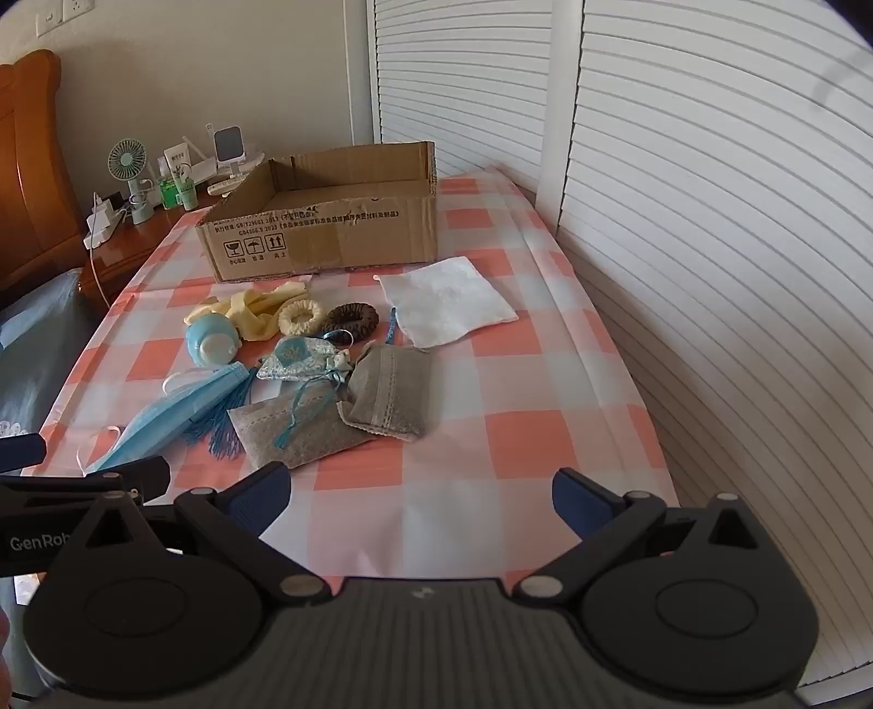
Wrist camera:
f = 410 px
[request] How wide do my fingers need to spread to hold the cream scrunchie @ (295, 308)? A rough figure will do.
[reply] About 42 mm.
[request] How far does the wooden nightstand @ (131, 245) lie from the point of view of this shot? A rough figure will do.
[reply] About 667 mm.
